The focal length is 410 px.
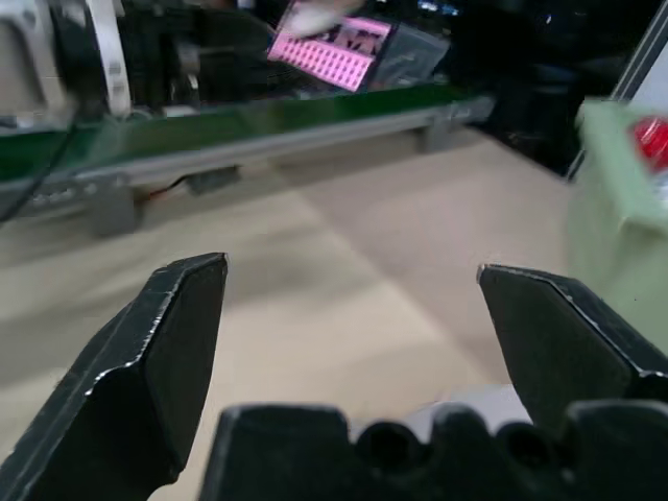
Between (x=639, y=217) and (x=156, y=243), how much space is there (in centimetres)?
39.2

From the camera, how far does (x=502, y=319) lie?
0.10 m

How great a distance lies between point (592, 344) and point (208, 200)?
433 mm

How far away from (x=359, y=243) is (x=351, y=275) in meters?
0.05

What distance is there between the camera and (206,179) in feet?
1.48

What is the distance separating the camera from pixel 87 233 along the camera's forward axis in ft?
1.27

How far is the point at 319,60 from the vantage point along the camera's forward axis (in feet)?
2.94

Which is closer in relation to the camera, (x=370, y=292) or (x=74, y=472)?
(x=74, y=472)

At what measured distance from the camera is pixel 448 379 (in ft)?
1.01

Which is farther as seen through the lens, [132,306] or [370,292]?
[370,292]

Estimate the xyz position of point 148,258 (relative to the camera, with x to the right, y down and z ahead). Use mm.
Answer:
(-165, 10, 376)

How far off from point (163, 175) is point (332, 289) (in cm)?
19.3

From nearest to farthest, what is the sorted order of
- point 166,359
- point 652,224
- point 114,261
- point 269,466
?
point 269,466 → point 166,359 → point 652,224 → point 114,261

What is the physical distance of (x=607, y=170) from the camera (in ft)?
1.05

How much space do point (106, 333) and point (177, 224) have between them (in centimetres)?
37.4

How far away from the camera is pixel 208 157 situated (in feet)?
1.34

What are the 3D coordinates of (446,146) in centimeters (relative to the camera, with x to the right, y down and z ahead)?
(18.3, -15.8, 64.6)

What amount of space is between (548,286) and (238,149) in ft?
1.28

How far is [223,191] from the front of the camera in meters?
0.47

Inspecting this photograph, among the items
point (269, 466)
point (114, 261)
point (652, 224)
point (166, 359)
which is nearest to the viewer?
point (269, 466)

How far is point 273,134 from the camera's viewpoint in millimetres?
456

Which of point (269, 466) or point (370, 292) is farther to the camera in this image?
point (370, 292)

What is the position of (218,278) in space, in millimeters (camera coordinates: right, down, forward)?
(-25, 7, 95)
